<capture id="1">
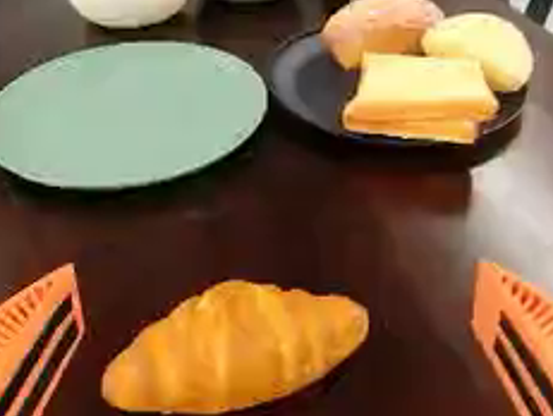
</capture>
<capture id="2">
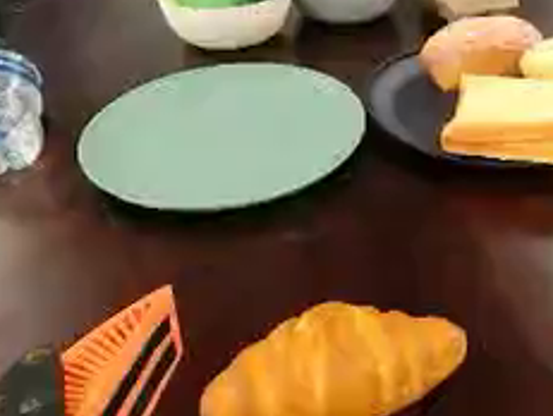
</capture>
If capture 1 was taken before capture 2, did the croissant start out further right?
No

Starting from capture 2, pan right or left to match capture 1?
Right

